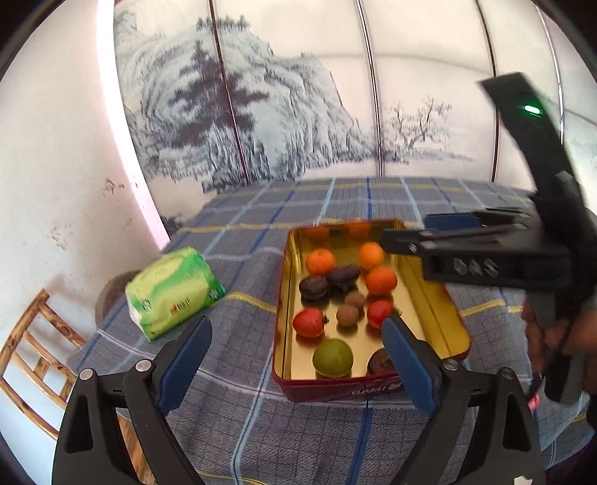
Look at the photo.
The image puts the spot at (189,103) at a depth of 637 mm.
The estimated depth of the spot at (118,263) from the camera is 775 mm.
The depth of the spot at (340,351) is 188 mm.
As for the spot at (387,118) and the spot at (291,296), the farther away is the spot at (387,118).
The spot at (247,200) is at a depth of 617 mm.
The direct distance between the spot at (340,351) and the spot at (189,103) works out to 888 mm.
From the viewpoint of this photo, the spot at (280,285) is 243 mm away.
